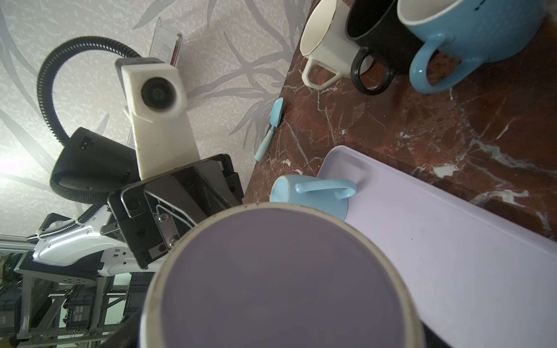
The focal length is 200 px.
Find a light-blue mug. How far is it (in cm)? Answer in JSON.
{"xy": [302, 190], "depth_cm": 27.9}
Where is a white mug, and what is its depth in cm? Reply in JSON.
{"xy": [327, 48], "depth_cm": 29.6}
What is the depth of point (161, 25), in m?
0.517
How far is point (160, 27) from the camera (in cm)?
51.5
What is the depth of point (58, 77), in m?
0.525
